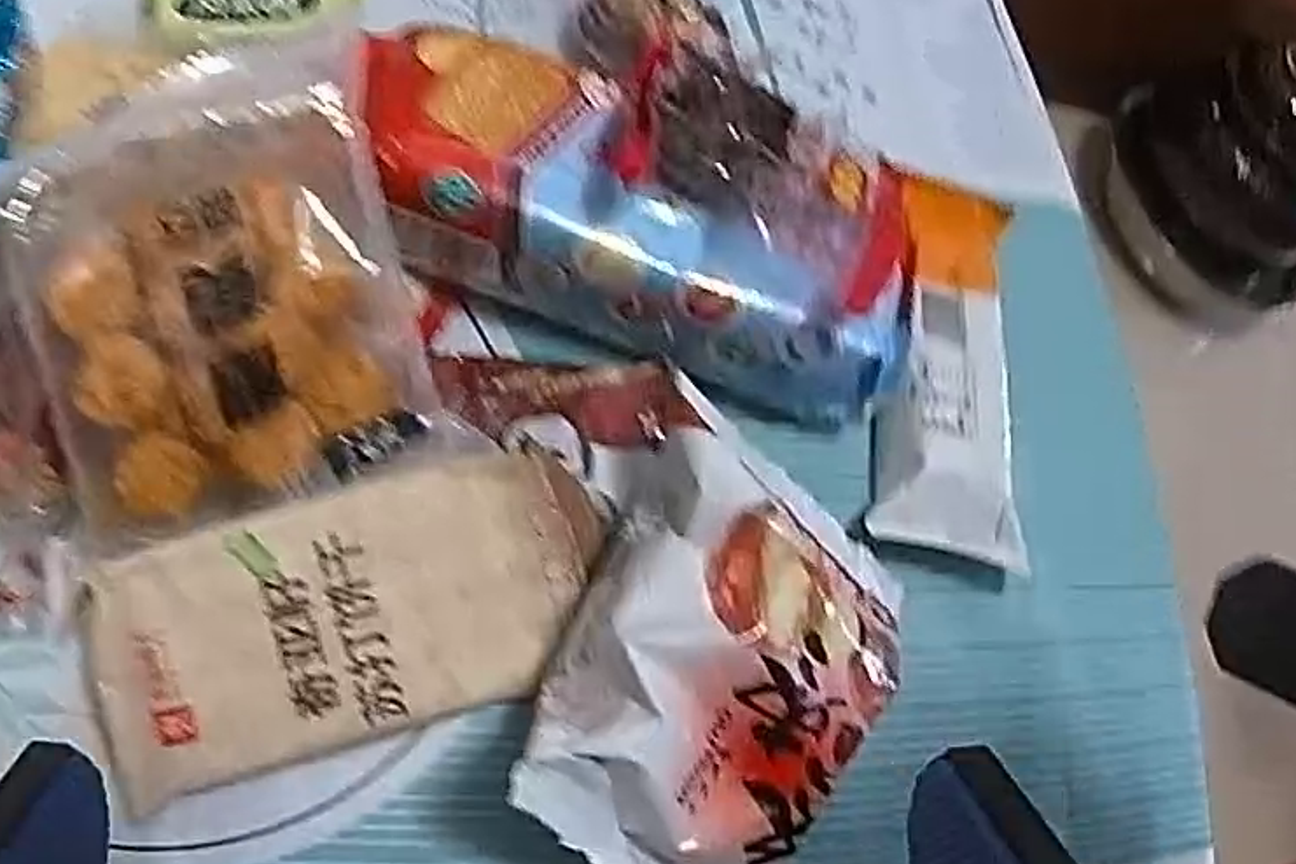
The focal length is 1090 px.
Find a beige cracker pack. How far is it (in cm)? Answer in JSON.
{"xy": [329, 630], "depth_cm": 24.5}
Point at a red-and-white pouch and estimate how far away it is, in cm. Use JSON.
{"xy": [731, 682], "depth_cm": 22.3}
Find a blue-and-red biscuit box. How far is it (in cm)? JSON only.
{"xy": [679, 263], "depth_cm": 26.6}
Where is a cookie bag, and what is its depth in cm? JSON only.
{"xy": [207, 315], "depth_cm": 23.9}
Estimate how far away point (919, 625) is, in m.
0.284
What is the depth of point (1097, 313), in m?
0.335
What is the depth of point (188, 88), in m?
0.237
